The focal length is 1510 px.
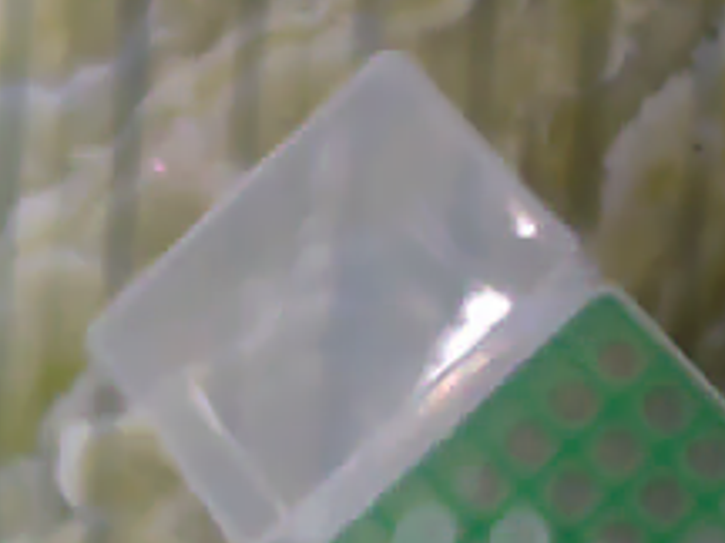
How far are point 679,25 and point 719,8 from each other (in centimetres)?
1.5

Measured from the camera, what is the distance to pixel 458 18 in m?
0.522

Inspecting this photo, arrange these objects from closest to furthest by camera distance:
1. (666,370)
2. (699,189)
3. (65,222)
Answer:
1. (666,370)
2. (699,189)
3. (65,222)

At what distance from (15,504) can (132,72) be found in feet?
0.513

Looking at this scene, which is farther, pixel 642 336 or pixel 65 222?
pixel 65 222

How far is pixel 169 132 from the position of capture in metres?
0.540

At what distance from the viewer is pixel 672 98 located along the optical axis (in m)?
0.513

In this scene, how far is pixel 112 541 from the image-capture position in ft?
1.812

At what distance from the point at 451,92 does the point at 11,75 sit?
15.0cm

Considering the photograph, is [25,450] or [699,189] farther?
[25,450]

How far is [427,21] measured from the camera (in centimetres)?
52.4

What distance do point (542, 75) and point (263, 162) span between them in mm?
101

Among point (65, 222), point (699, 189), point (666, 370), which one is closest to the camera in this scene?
point (666, 370)

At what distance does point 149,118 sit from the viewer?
0.540m

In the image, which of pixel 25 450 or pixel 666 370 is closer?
pixel 666 370

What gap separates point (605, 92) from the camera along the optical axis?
1.695ft

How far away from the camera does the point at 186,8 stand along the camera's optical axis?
0.536 meters

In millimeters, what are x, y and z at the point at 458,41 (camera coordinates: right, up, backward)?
(33, 79, -523)

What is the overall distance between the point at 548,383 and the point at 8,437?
23.6 cm

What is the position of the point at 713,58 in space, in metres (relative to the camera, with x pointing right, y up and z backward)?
(0.120, 0.074, -0.510)

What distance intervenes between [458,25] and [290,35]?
0.189ft

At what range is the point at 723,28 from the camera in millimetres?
509

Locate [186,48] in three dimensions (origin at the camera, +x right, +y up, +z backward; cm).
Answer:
(-5.9, 7.6, -53.7)
